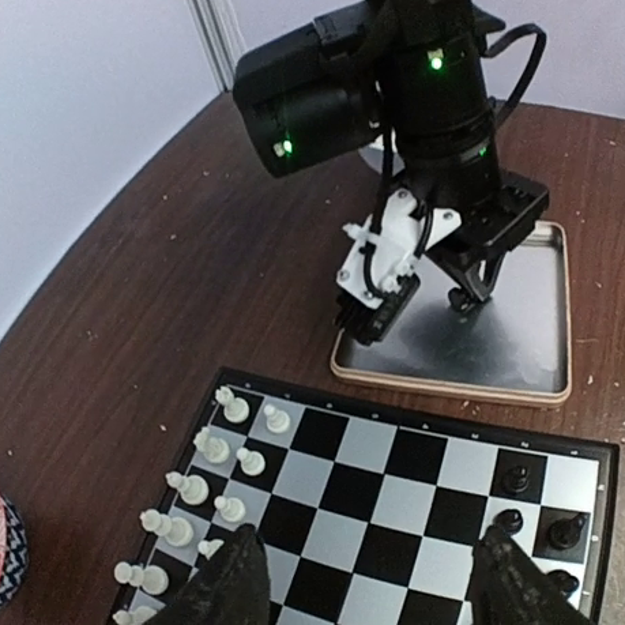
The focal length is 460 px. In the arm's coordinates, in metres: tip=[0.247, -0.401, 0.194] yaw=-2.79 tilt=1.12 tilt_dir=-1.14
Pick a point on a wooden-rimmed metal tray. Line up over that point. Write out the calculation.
Wooden-rimmed metal tray: pixel (523, 319)
Going straight down, the gripper lands at: (417, 596)
Error right in the image ≈ 0.089 m
Error up in the image ≈ 0.191 m
Image right, in the arm's axes = (cos(yaw), sin(yaw)) = (cos(-2.79), sin(-2.79)) = (-0.939, -0.344)
Image up, in the arm's axes = (-sin(yaw), cos(yaw)) = (0.344, -0.939)
Move = error right * image right + error up * image up = 0.089 * (-0.939, -0.344) + 0.191 * (0.344, -0.939) = (-0.018, -0.210) m
Goal = tip + move = (0.247, -0.401) + (-0.018, -0.210) = (0.229, -0.611) m
Length of the move = sqrt((-0.018)^2 + (-0.210)^2) = 0.211 m
Lined up before the move (within 0.02 m)? 0.211 >= 0.02, so no
